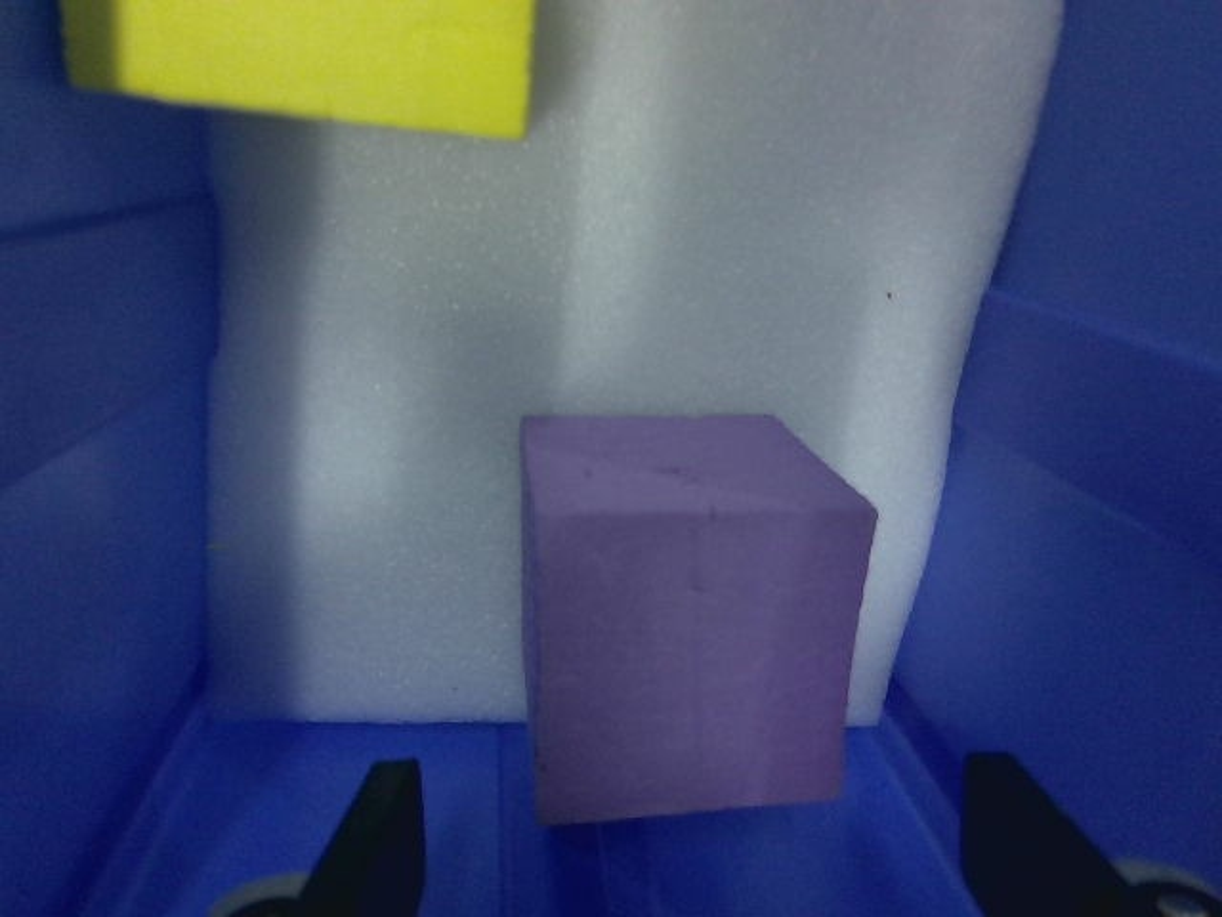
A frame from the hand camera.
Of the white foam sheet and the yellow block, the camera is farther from the white foam sheet.
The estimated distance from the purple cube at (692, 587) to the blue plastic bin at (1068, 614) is 7.8 cm.
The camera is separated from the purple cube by 15.6 cm.
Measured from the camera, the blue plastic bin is 17.3 cm away.
